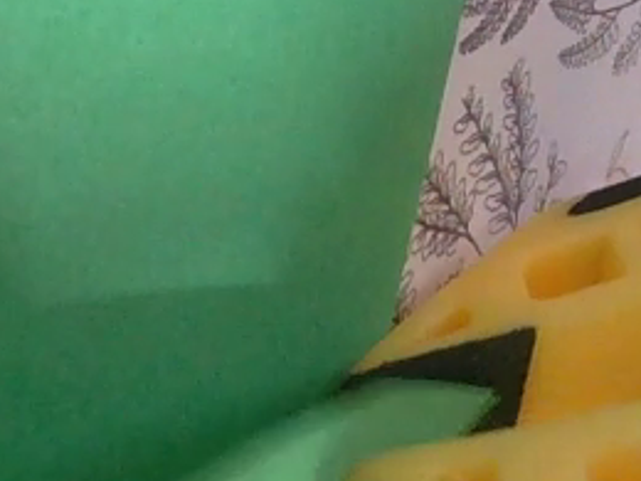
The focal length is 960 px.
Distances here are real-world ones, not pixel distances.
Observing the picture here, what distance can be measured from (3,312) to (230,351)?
0.027 meters

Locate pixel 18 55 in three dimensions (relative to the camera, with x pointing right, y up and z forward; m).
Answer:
(-0.020, 0.012, 0.064)

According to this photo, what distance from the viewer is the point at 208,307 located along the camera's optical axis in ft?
0.279

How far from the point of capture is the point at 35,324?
0.070 m

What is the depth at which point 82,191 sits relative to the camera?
0.071m

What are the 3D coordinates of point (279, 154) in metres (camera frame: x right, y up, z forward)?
(-0.004, 0.008, 0.089)

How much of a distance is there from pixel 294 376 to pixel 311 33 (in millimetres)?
34

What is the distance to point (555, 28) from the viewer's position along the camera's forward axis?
0.128 m

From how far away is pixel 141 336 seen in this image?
0.079 meters

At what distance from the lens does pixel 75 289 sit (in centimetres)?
7.2

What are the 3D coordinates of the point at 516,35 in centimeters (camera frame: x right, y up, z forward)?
(2.2, 2.4, 12.0)

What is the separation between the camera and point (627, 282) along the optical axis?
0.105m

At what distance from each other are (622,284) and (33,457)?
64mm

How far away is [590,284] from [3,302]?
0.073m

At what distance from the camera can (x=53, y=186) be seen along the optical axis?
0.068 m

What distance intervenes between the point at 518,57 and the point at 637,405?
51 mm

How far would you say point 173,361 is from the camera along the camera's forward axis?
8.3 centimetres
